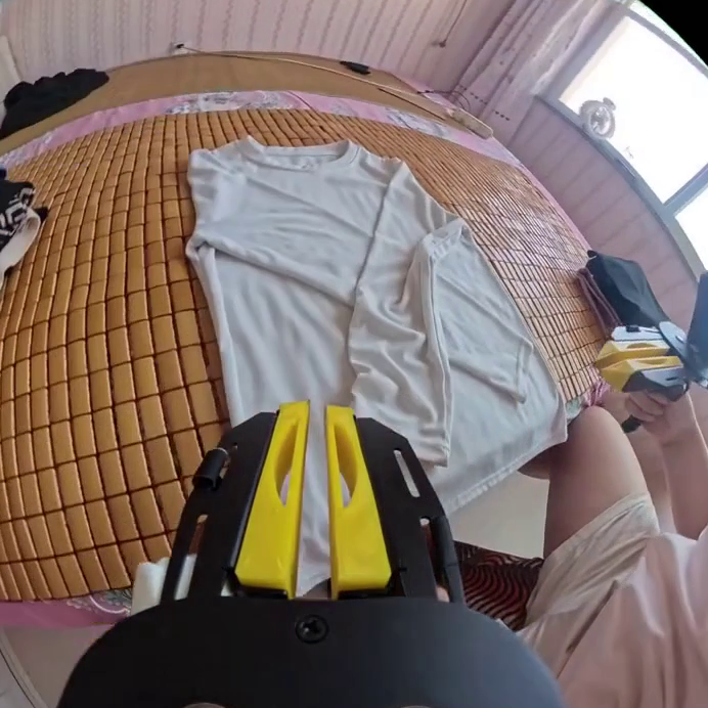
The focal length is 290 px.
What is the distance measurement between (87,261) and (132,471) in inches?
10.54

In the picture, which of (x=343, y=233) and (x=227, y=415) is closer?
(x=227, y=415)

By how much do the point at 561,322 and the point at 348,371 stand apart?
1.663 ft

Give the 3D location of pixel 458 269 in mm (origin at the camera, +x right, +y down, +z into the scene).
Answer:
(162, -133, 429)

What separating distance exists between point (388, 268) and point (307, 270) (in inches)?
4.33

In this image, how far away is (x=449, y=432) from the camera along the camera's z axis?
299 millimetres

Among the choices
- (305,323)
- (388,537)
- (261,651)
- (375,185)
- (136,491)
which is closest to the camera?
(261,651)

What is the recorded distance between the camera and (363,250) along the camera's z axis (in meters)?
0.383

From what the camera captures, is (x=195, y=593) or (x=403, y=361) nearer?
(x=195, y=593)

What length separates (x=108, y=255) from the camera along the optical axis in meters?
0.267

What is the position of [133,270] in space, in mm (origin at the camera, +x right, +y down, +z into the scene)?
(-246, -107, 267)

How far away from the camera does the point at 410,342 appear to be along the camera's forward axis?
334 millimetres

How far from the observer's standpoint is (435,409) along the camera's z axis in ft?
1.002

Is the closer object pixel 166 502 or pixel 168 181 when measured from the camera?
pixel 166 502

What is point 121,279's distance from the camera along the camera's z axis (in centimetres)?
25.7

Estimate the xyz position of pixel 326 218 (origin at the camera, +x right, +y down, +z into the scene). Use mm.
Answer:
(-35, -195, 394)

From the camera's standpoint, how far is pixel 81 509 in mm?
154

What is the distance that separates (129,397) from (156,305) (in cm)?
10.2

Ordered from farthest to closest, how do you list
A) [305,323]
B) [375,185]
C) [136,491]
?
[375,185] → [305,323] → [136,491]

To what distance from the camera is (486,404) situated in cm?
33.7

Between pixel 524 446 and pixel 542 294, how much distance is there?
1.172 feet

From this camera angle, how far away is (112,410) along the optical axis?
203 mm

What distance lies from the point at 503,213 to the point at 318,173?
0.491 m
